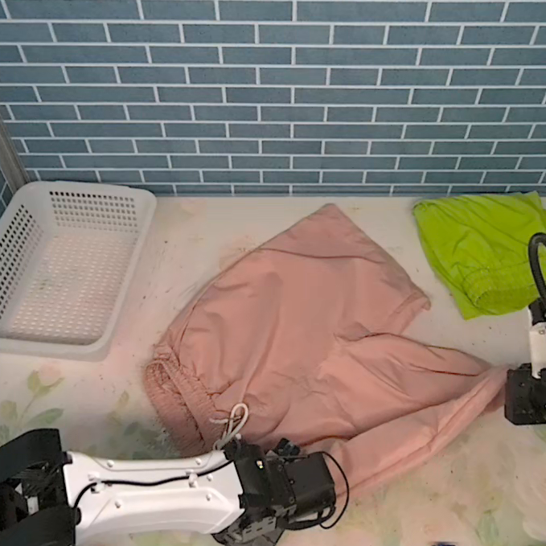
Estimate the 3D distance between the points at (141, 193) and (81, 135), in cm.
18.7
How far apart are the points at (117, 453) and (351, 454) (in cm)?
36.0
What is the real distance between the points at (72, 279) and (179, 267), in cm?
20.2
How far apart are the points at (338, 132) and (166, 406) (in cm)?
60.2
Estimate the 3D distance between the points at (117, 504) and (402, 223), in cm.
86.6
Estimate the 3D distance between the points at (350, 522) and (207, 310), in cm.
41.4
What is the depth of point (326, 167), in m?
1.233
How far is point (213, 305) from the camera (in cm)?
105.4
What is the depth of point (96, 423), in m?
0.927
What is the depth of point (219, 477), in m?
0.561
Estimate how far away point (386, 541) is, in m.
0.823
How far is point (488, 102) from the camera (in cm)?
111.3
